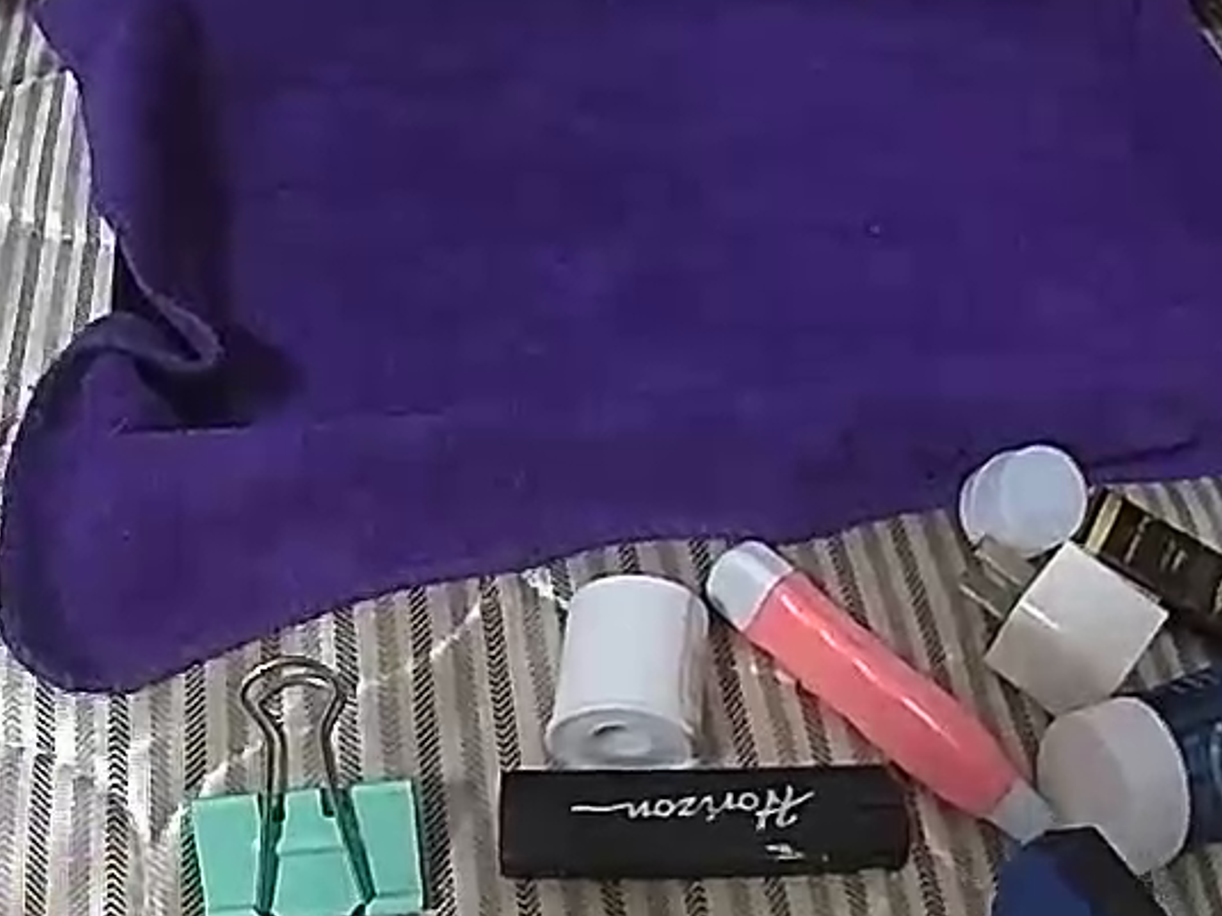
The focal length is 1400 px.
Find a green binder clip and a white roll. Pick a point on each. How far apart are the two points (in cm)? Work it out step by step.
Green binder clip: pixel (323, 846), depth ≈ 25.1 cm
White roll: pixel (629, 640), depth ≈ 26.2 cm
Offset in the image plane ≈ 6.8 cm
Depth offset = 26.2 − 25.1 = 1.1 cm
Distance = √(offset in the image plane² + depth offset²) = √(6.8² + 1.1²) = 6.9 cm
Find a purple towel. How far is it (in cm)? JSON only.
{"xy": [515, 238], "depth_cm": 36.2}
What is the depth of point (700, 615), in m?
0.27
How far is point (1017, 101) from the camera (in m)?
0.41
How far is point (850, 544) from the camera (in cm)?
30.4
